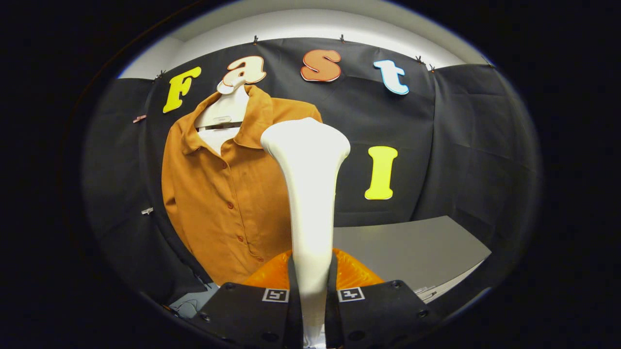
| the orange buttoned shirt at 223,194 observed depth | 29.0 cm |
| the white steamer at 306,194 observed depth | 11.0 cm |
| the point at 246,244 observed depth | 31.4 cm |
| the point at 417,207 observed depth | 80.9 cm |
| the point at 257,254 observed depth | 32.1 cm |
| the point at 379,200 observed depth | 78.3 cm |
